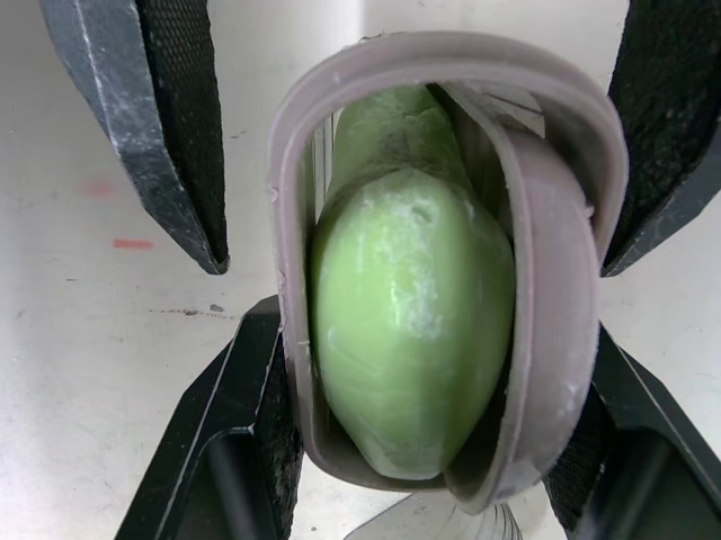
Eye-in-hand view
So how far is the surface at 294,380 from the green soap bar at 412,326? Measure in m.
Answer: 0.022 metres.
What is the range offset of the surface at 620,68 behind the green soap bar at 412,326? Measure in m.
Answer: 0.022 metres.
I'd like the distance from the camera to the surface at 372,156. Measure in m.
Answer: 0.070 metres.
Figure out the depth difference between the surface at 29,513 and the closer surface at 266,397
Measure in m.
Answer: 0.084 metres.
